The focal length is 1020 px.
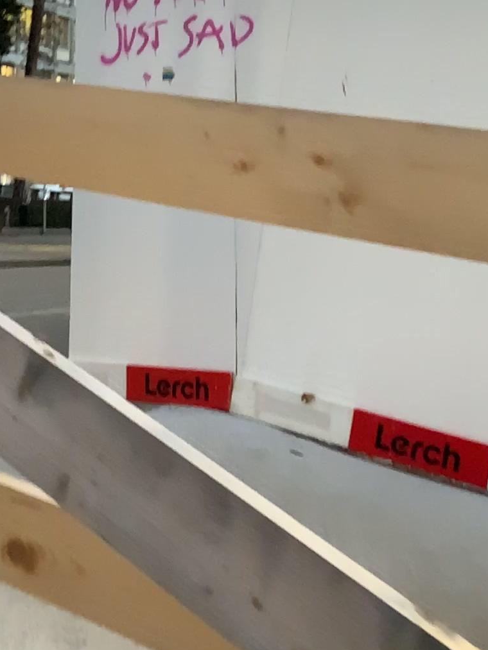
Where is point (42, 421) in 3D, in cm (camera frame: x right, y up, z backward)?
(-20, -10, -104)

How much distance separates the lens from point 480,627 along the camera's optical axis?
2.43 metres

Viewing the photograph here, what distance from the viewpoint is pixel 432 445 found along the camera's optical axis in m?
3.62

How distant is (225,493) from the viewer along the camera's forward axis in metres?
0.97

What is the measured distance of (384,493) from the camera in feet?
11.1

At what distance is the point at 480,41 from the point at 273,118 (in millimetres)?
2560

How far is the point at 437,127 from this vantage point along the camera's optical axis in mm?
1015

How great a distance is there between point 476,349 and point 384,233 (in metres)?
2.60

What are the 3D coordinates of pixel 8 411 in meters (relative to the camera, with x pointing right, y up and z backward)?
(-0.25, -0.09, -1.06)

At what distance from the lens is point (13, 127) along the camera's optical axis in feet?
4.13

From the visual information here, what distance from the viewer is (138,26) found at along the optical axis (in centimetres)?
408

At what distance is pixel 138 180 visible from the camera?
119 centimetres

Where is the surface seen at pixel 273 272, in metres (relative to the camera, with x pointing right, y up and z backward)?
(0.11, 0.20, -3.95)

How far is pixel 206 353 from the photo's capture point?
13.4ft

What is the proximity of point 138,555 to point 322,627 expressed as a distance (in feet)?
0.59
